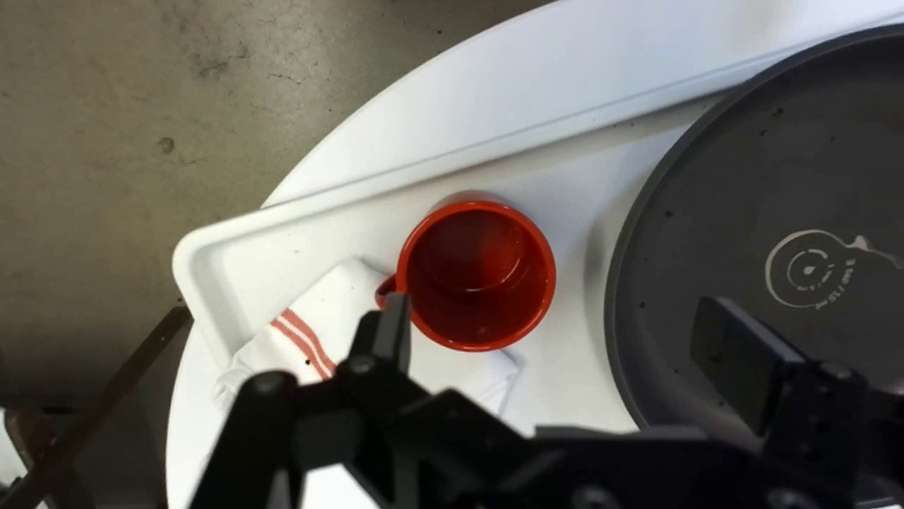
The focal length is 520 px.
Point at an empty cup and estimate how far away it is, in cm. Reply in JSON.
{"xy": [477, 283], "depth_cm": 38.0}
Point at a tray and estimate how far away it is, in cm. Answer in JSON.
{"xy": [248, 254], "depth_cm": 39.1}
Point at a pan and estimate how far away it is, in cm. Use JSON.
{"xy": [706, 176], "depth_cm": 34.9}
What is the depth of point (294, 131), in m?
1.14
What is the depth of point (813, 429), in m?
0.09
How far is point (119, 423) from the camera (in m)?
1.41
